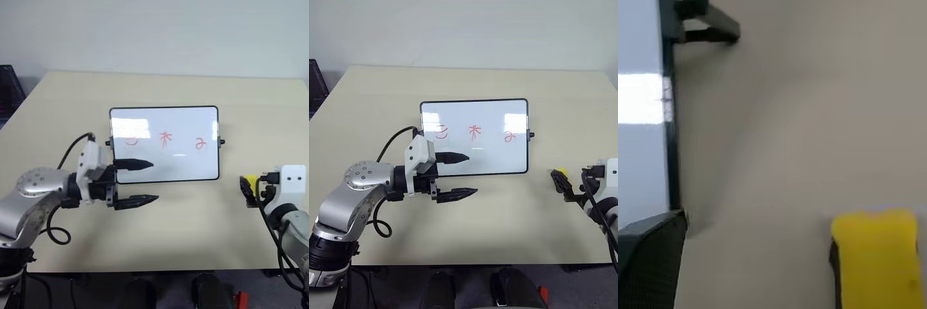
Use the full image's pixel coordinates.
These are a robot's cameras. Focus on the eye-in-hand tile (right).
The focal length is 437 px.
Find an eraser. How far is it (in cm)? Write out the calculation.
Location: (883, 299)
Endpoints: (836, 305), (925, 300)
Apparent span = √((925 − 836)² + (305 − 300)²) = 89 px
Physical span ≈ 3.5 cm
Distance from the camera = focal length × physical span ÷ apparent span = 437 × 3.5 ÷ 89 = 17.2 cm
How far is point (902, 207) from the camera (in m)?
0.210
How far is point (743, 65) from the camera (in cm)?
24.8
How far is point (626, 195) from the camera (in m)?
0.201
